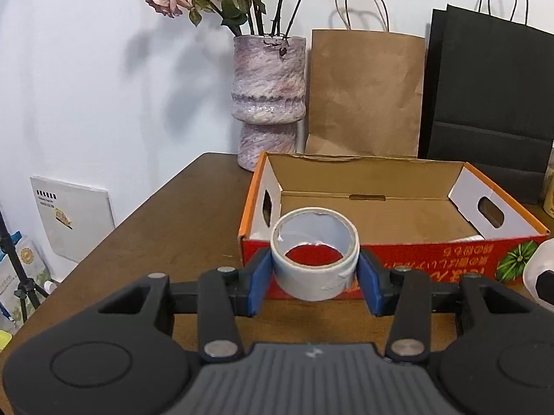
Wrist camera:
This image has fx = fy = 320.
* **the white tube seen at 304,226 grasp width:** 4 cm
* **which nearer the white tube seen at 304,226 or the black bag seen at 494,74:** the white tube
